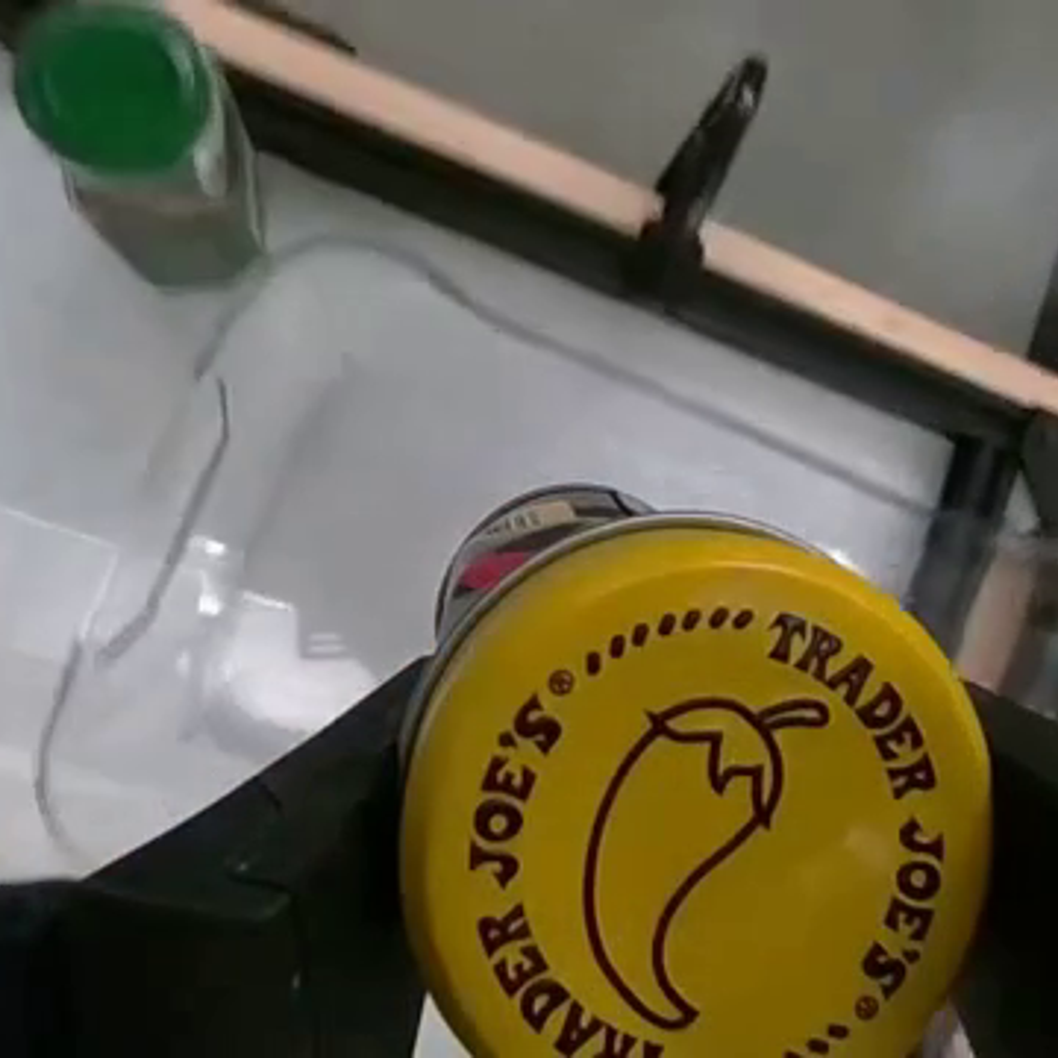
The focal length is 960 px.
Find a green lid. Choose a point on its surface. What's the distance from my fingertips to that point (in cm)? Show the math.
Where the fingertips would meet: at (677, 695), depth ≈ 10.9 cm
Green lid: at (116, 77), depth ≈ 22.6 cm
Forward = object depth - fingertip depth = 22.6 - 10.9 = 11.7 cm
Right of the fingertips ≈ -12.2 cm
Down from the fingertips ≈ -12.6 cm
Straight-line distance = sqrt(forward^2 + right^2 + down^2) = sqrt(11.7^2 + (-12.2)^2 + (-12.6)^2) = 21.1 cm
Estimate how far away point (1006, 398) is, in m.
0.373
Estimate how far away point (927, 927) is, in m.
0.077
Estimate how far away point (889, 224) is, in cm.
131.6
